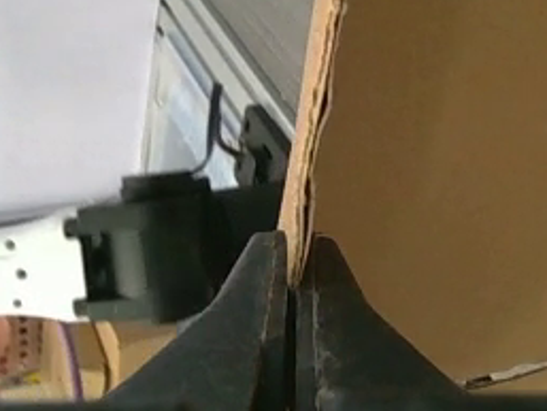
Query: What is the depth value of the spot at pixel 320,316 in cm?
Result: 10.2 centimeters
Query: what depth is the spot at pixel 275,116 at
Answer in cm.
Result: 59.5 centimeters
Query: Tell me: the spot at pixel 267,292 or the spot at pixel 537,248, which is nearer the camera?
Result: the spot at pixel 267,292
Query: distance camera the spot at pixel 73,79
Answer in cm.
Result: 80.0 centimeters
